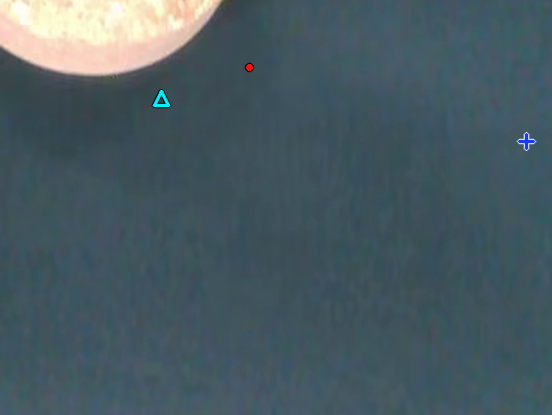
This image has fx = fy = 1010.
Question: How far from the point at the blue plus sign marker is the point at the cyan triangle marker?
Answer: 4.1 inches.

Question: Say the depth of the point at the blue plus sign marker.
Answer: 11.4 inches.

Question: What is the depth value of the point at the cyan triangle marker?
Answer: 10.3 inches.

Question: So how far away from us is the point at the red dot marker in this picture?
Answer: 10.6 inches.

